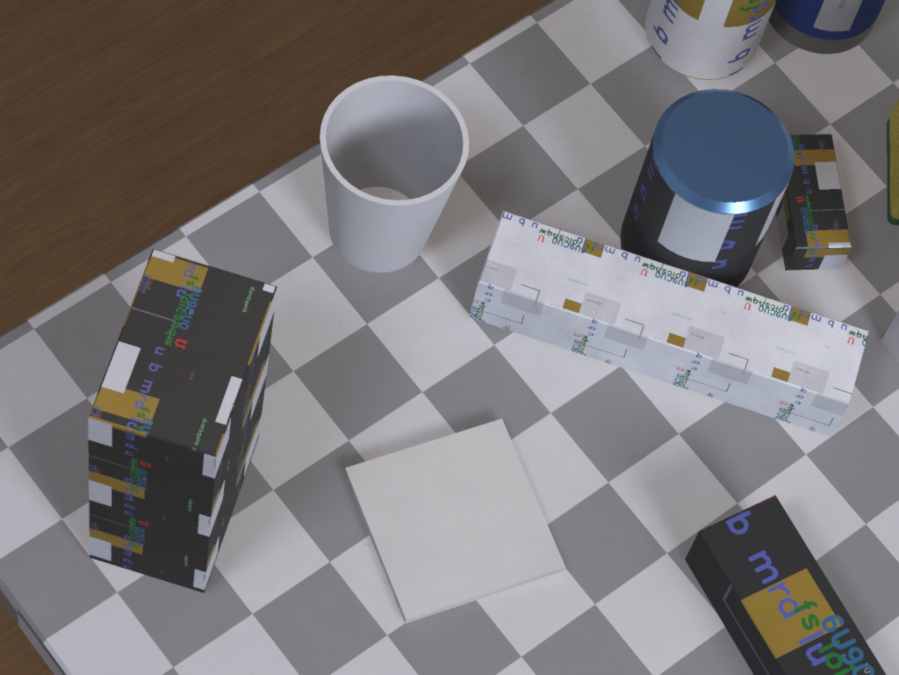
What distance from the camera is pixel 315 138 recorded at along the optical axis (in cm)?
249.8

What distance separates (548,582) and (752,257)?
21.1 centimetres

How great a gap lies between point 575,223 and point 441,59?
3.420 ft

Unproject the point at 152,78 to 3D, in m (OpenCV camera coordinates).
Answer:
(-0.267, -0.233, 2.507)

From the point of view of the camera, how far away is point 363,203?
1418mm

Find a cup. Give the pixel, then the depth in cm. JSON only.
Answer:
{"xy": [389, 161], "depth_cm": 150.1}

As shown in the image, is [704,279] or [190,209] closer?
[704,279]

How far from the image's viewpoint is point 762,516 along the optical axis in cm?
141.9

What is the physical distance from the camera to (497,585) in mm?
1423

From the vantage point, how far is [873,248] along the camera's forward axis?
1.543 meters

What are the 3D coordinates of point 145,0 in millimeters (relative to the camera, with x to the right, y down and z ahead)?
(-278, -307, 2543)

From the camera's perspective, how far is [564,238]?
1475 millimetres

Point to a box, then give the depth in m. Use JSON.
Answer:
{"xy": [669, 324], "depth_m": 1.459}

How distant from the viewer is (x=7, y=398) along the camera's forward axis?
4.740ft

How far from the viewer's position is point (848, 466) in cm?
148.2

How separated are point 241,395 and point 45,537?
183 mm

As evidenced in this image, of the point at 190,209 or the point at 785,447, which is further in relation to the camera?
the point at 190,209

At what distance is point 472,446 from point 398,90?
18.9cm

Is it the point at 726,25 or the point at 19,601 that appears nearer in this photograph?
the point at 19,601
